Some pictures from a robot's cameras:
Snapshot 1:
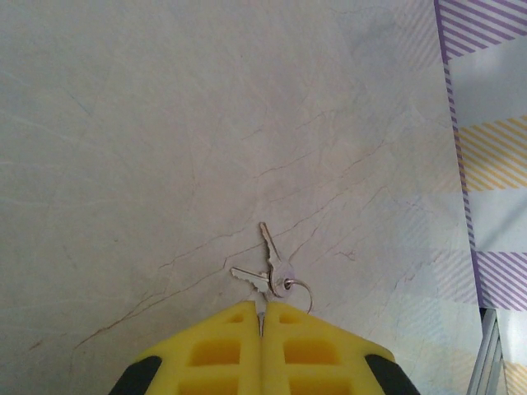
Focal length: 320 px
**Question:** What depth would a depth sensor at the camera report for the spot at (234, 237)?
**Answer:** around 119 mm

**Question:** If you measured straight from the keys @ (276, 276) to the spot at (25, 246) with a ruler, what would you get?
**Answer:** around 87 mm

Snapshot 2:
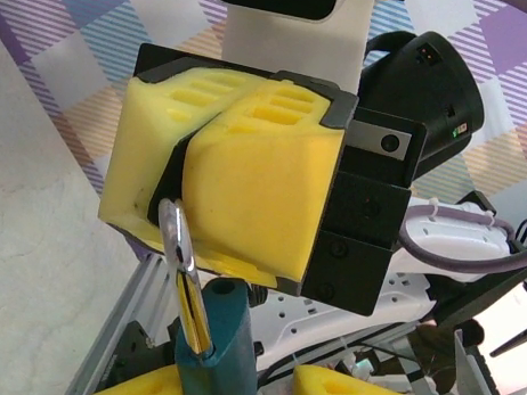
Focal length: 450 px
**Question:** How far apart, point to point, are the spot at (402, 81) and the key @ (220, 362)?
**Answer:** around 176 mm

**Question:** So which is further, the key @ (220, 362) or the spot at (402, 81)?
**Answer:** the spot at (402, 81)

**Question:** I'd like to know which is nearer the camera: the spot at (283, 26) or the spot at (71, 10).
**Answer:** the spot at (283, 26)

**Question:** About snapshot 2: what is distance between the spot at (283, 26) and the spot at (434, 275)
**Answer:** around 368 mm

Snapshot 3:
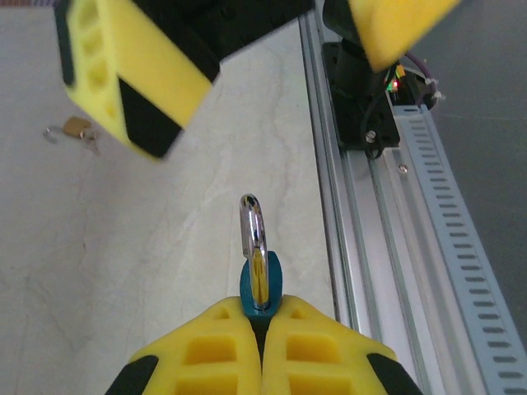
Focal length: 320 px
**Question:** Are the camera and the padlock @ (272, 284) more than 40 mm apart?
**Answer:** yes

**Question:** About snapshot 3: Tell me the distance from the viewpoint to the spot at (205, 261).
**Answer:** around 302 mm

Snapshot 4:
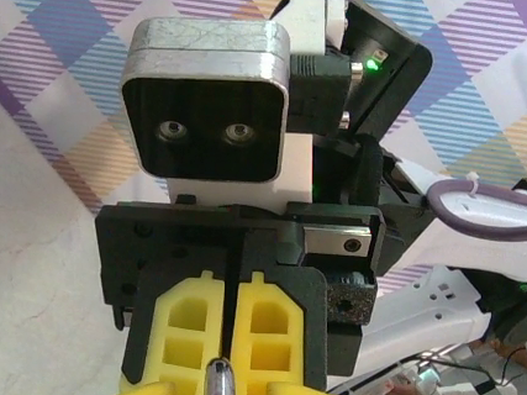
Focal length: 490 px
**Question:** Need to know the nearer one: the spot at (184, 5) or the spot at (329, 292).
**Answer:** the spot at (329, 292)

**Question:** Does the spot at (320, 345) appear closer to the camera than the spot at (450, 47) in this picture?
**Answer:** yes

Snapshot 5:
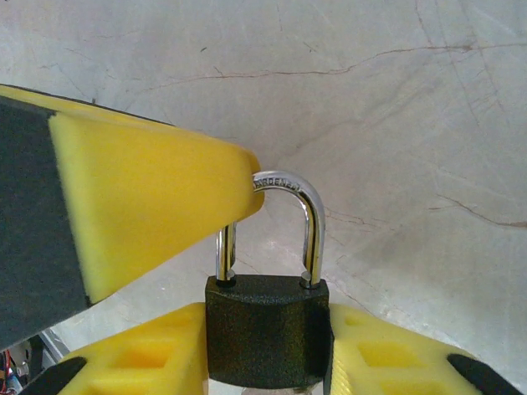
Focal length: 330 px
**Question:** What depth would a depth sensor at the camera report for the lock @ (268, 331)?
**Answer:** around 78 mm

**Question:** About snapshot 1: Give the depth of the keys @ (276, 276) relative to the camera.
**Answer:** around 133 mm

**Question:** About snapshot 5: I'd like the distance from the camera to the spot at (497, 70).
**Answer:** around 93 mm

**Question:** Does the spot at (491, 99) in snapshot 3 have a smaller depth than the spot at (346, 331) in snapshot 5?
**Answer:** no

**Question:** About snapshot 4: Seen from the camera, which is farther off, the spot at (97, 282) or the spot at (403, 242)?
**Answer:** the spot at (97, 282)

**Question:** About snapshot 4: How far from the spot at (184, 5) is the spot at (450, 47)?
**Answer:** around 364 mm

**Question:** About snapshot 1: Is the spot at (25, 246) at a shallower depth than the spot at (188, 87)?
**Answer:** yes

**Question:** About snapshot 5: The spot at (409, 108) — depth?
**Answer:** around 107 mm

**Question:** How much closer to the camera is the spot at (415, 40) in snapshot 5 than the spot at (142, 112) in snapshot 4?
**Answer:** 25 mm

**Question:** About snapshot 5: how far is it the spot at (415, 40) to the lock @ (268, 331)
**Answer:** around 98 mm

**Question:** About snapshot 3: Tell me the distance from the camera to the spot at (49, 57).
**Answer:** around 479 mm

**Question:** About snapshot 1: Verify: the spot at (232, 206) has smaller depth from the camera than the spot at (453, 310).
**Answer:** yes

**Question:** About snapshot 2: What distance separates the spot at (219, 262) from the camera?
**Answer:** around 89 mm

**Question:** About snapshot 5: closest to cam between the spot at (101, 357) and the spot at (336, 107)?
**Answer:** the spot at (101, 357)

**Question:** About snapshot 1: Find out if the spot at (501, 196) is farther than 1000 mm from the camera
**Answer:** no

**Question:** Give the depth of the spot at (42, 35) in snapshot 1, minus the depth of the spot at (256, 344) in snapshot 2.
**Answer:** -322 mm

